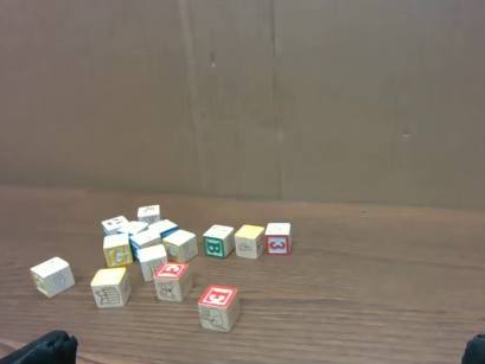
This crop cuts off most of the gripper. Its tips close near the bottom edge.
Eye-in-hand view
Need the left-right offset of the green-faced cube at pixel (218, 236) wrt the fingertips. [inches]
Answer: left 3.1 inches
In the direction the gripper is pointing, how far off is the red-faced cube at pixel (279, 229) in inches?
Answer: ~14.4 inches
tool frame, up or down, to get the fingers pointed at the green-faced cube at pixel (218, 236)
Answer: down
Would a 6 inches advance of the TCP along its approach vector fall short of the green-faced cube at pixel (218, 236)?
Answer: yes
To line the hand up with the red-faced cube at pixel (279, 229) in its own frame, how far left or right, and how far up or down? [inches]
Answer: left 0.1 inches, down 6.0 inches
